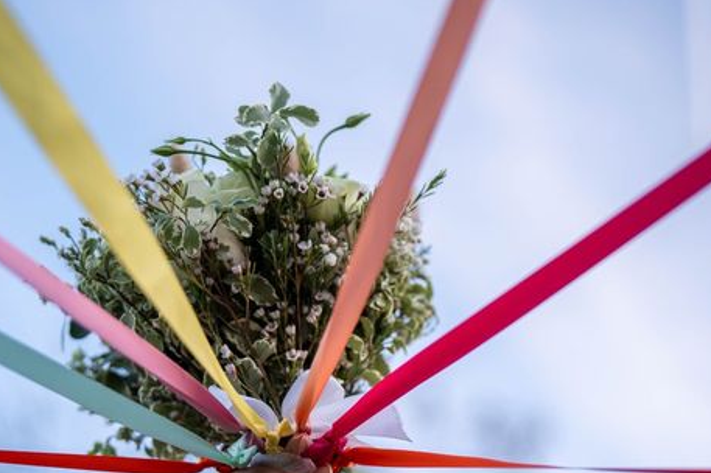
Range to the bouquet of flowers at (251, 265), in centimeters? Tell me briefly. The bouquet of flowers at (251, 265) appears at a camera distance of 100.0 centimeters.
